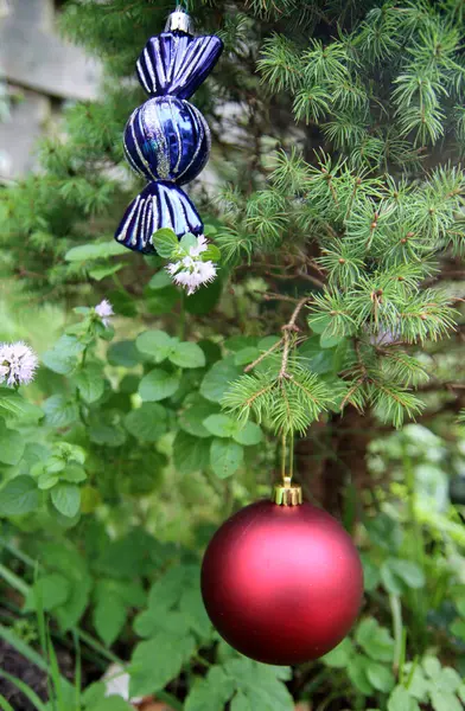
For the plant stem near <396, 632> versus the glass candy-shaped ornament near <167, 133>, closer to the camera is the glass candy-shaped ornament.
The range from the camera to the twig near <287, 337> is 14.2 inches.
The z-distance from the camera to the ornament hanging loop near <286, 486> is 15.0 inches.
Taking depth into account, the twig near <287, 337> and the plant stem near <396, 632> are 8.8 inches apart.
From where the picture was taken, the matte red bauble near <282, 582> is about 14.0 inches away.
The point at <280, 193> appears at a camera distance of 14.8 inches.
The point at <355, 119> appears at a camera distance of 14.4 inches.
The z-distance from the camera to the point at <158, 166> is 15.0 inches.
